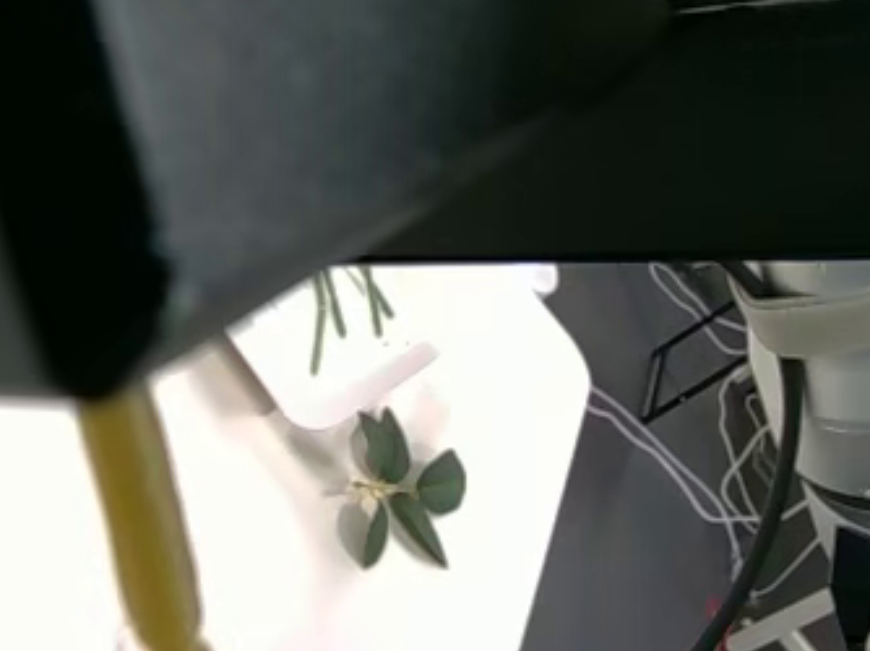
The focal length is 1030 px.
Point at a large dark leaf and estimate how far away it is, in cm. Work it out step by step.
Position in the image: (444, 483)
Opposite edges: (441, 454), (441, 514)
Size in pixels = 514 − 454 = 60 px
Physical size ≈ 4.1 cm
Depth = focal length × physical size / size in pixels = 1030 × 4.1 / 60 = 70.4 cm
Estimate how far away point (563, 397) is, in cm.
96.0
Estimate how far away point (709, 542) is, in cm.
302.7
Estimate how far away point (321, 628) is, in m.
0.54
